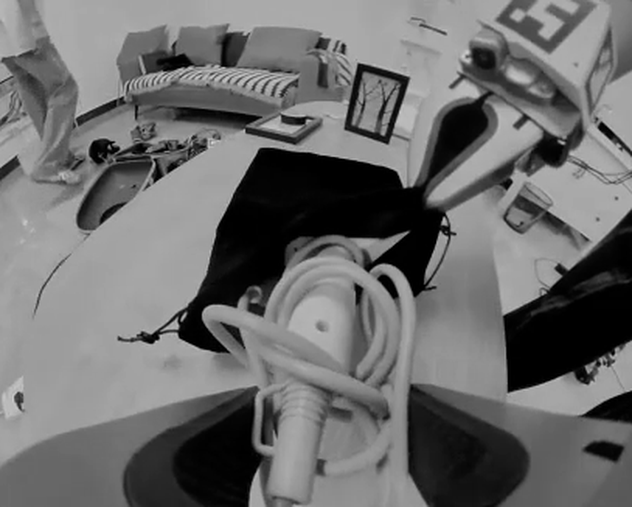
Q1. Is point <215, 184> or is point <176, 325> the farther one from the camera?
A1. point <215, 184>

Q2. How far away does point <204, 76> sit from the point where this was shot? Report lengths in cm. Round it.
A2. 129 centimetres

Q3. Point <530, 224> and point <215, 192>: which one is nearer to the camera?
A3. point <215, 192>

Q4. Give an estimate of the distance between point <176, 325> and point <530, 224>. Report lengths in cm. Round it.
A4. 177 centimetres

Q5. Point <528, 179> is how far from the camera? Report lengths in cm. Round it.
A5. 111 centimetres

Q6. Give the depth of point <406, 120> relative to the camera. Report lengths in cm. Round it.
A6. 58 centimetres

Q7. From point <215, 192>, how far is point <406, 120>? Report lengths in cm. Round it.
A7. 55 centimetres

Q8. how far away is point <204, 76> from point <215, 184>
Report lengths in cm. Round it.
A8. 157 centimetres

